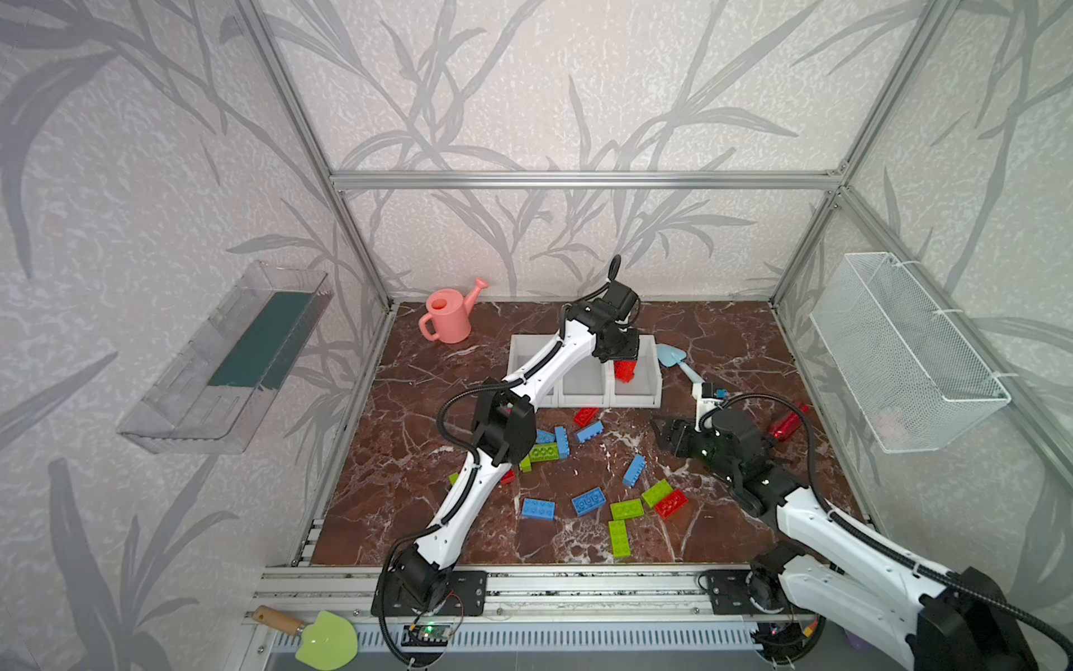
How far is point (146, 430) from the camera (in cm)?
56.3
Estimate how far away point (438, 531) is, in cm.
65.2
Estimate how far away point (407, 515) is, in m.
0.840
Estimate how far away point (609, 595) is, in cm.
76.1
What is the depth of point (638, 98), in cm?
85.1
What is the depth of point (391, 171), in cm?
95.6
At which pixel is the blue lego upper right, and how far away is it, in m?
(597, 428), 0.936 m
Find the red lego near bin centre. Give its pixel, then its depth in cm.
(584, 417), 96.0 cm
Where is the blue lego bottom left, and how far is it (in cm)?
(532, 508), 83.5 cm
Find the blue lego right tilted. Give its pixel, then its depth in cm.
(637, 464), 88.1 cm
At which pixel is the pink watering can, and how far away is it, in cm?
(450, 313), 105.6 cm
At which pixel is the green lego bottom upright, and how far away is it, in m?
(618, 529), 0.810 m
